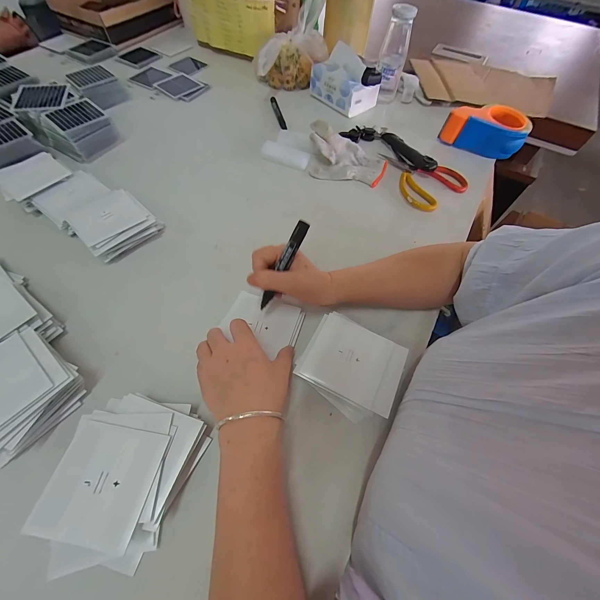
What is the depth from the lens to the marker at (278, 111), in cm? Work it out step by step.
Edges: (271, 96), (285, 130)
Actual span across the line of sight ≈ 8.3 cm
Apparent span = √((285 - 271)² + (130 - 96)²) = 37 px
Focal length ≈ 280 px
Depth = focal length × actual span / apparent span = 280 × 8.3 / 37 = 62.8 cm
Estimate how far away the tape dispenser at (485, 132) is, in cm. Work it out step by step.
Edges: (447, 116), (525, 141)
Actual span across the line of sight ≈ 17.4 cm
Apparent span = √((525 - 447)² + (141 - 116)²) = 82 px
Depth = focal length × actual span / apparent span = 280 × 17.4 / 82 = 59.4 cm
